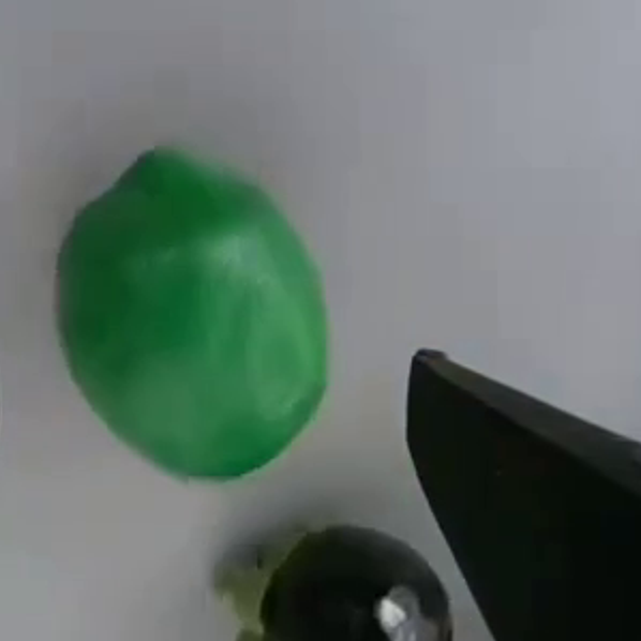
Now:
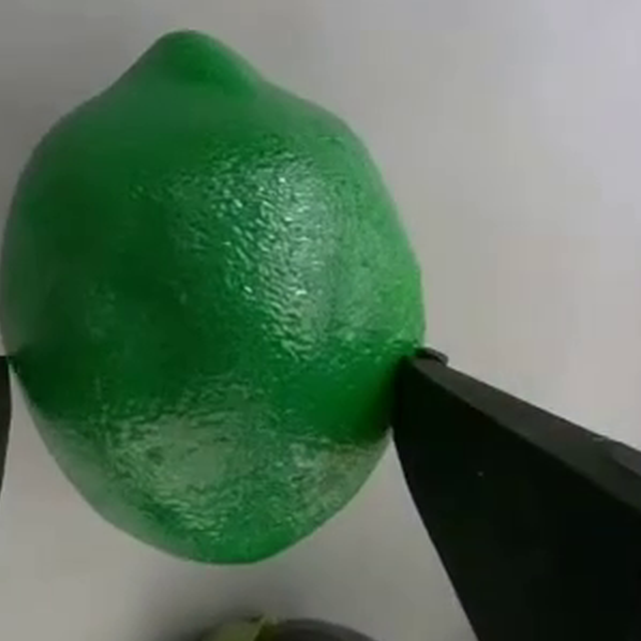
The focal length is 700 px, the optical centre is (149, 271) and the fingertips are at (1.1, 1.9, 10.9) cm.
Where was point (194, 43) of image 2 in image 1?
[159, 165]
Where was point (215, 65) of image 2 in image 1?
[171, 179]
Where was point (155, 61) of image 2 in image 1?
[133, 177]
